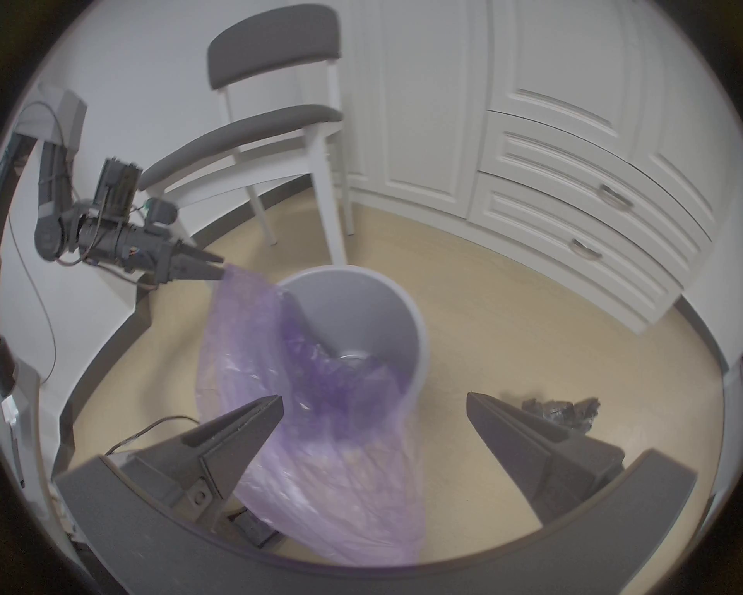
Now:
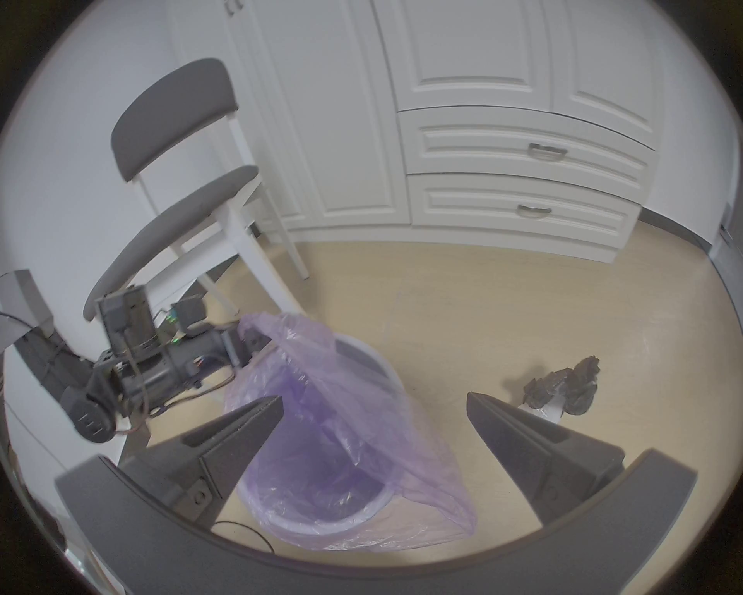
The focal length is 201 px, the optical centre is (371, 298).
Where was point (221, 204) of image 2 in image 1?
[312, 124]
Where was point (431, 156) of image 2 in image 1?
[507, 162]
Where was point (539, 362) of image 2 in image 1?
[541, 390]
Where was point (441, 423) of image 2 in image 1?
[431, 408]
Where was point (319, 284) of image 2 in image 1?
[360, 245]
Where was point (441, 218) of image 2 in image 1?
[497, 224]
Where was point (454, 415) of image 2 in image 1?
[446, 405]
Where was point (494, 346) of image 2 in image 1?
[505, 357]
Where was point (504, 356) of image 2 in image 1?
[512, 370]
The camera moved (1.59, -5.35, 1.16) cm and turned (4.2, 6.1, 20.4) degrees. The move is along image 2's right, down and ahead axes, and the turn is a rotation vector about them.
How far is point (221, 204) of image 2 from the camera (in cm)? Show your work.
Same point in image 1: (312, 124)
Lens distortion: too large to triangulate
Estimated depth ~ 19.7 cm
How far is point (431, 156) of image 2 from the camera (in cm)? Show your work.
Same point in image 1: (507, 162)
Lens distortion: too large to triangulate
Estimated depth ~ 47.9 cm
